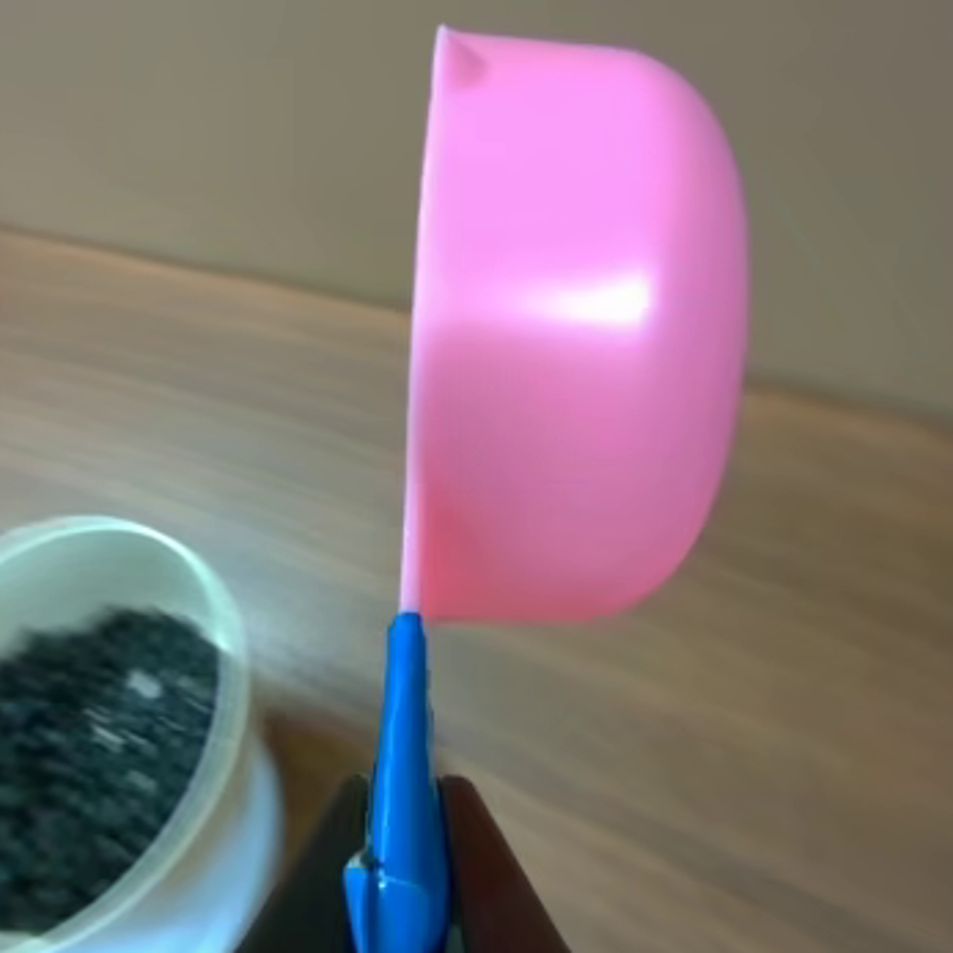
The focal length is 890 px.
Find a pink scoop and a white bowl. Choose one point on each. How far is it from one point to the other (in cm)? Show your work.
Pink scoop: pixel (578, 311), depth ≈ 9.1 cm
White bowl: pixel (72, 567), depth ≈ 37.0 cm
Offset in the image plane ≈ 16.5 cm
Depth offset = 37.0 - 9.1 = 27.9 cm
Distance = sqrt(offset in the image plane^2 + depth offset^2) = sqrt(16.5^2 + 27.9^2) = 32.4 cm
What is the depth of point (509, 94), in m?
0.096
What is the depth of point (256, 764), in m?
0.366
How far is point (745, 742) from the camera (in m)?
0.357
